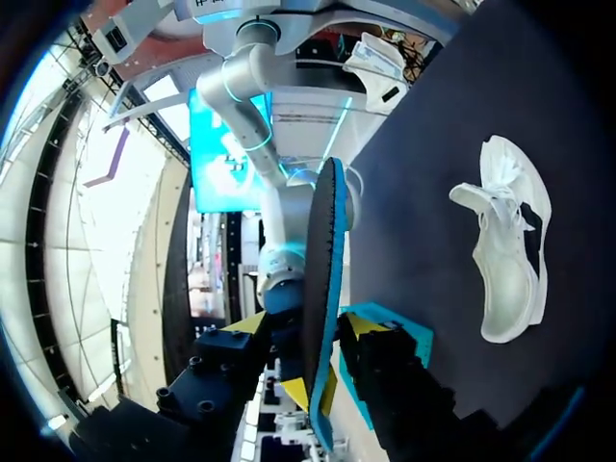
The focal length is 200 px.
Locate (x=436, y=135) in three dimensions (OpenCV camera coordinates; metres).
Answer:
(0.302, -0.233, 0.358)

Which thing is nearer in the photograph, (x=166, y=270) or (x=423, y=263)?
(x=423, y=263)

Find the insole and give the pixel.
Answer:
(325, 250)

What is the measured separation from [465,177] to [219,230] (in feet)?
20.502

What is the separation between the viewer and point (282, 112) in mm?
3246

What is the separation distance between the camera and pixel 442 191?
37.2 centimetres

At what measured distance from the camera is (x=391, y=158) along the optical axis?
0.587 m

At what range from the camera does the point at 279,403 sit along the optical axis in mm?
5382

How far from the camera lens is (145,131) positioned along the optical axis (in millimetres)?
3401

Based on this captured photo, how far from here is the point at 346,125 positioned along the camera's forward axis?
3224 mm

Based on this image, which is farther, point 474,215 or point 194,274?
point 194,274

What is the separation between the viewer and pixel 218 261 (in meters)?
5.874

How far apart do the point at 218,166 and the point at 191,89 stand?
0.704 m

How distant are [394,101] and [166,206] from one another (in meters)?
5.864

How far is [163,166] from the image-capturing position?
14.367ft

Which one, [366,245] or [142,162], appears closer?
[366,245]

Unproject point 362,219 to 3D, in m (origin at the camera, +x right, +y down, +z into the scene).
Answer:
(0.248, -0.070, 0.870)

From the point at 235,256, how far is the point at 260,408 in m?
5.682
